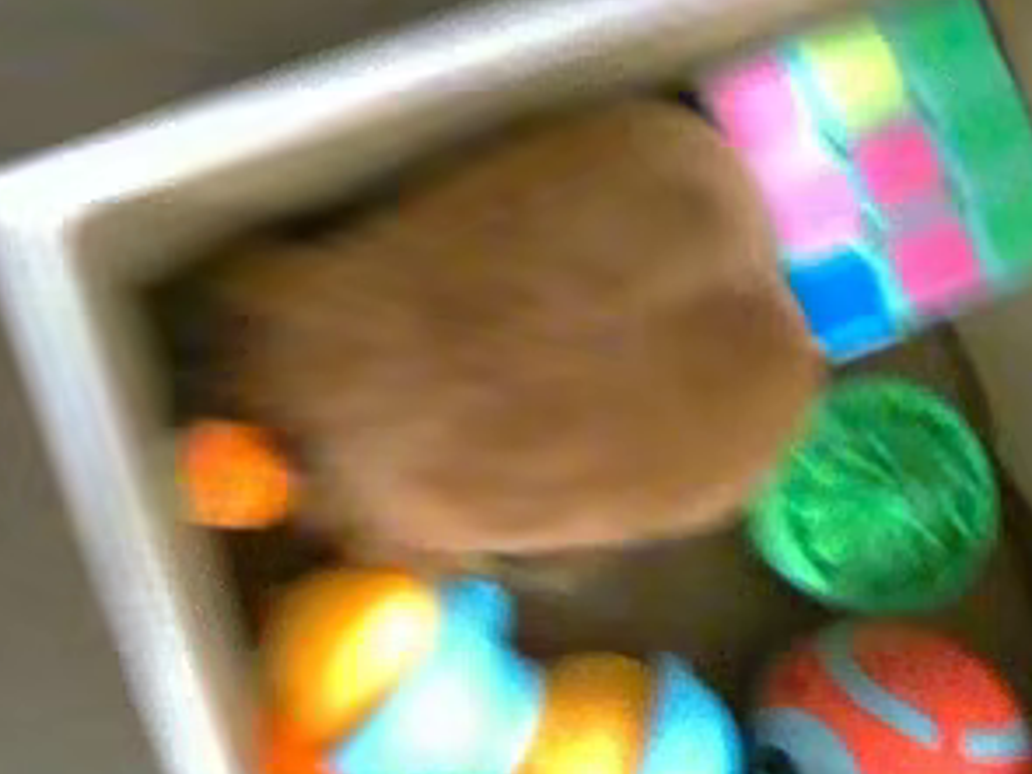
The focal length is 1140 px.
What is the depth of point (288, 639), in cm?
22.6
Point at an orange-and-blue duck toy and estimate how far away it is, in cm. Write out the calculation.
Pixel: (425, 730)
Edge pixels: (270, 708), (742, 769)
Size in the image = sqrt((742 - 270)**2 + (769 - 708)**2) = 476 px
Real size ~ 9.7 cm
Depth = focal length * real size / size in the image = 1140 * 9.7 / 476 = 23.2 cm
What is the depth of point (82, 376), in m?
0.174
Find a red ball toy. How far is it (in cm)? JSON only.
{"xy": [893, 744], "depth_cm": 23.3}
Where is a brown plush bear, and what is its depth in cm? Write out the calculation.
Pixel: (526, 362)
Edge pixels: (294, 450), (778, 266)
Size in the image = sqrt((778 - 294)**2 + (450 - 266)**2) = 518 px
Real size ~ 9.4 cm
Depth = focal length * real size / size in the image = 1140 * 9.4 / 518 = 20.7 cm
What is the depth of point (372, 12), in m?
0.274
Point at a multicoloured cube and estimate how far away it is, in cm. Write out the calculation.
Pixel: (869, 113)
Edge pixels: (832, 26), (953, 313)
Size in the image = sqrt((953 - 832)**2 + (313 - 26)**2) = 311 px
Real size ~ 6.0 cm
Depth = focal length * real size / size in the image = 1140 * 6.0 / 311 = 22.0 cm
